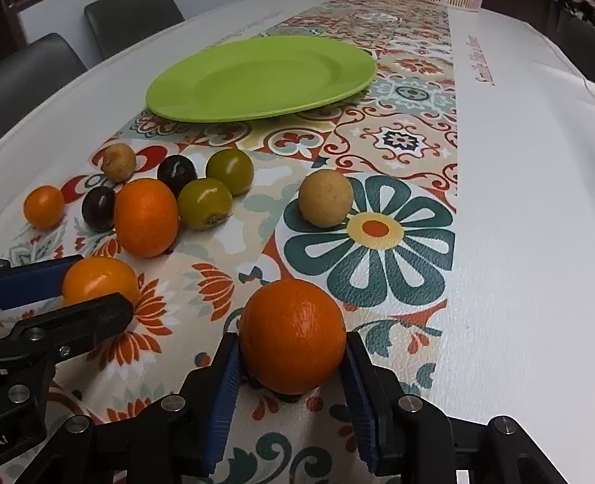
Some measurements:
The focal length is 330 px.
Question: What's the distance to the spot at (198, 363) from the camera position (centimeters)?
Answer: 12.7 cm.

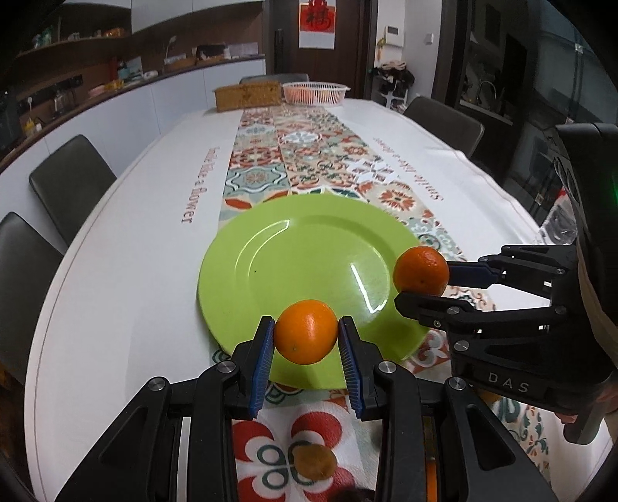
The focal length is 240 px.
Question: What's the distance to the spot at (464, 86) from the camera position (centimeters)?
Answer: 133.0 cm.

